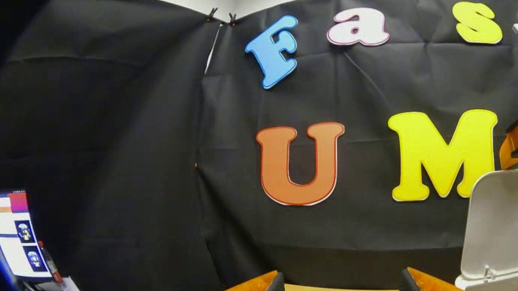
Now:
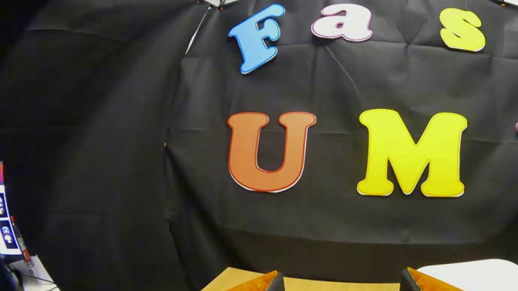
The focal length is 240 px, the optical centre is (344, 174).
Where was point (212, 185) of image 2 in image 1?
[246, 202]
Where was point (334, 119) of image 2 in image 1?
[362, 127]
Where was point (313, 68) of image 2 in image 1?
[335, 76]
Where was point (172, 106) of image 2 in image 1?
[194, 126]
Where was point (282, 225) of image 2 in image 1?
[323, 236]
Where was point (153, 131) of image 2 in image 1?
[179, 153]
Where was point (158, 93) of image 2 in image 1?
[177, 115]
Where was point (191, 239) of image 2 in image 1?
[232, 254]
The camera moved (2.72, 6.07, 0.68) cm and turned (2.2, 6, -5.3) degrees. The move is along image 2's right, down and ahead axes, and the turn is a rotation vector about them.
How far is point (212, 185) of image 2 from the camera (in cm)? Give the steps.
In image 1: (246, 202)
Lens distortion: too large to triangulate
Estimated depth ~ 72.6 cm
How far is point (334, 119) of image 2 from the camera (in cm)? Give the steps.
In image 1: (362, 127)
Lens distortion: too large to triangulate
Estimated depth ~ 68.7 cm
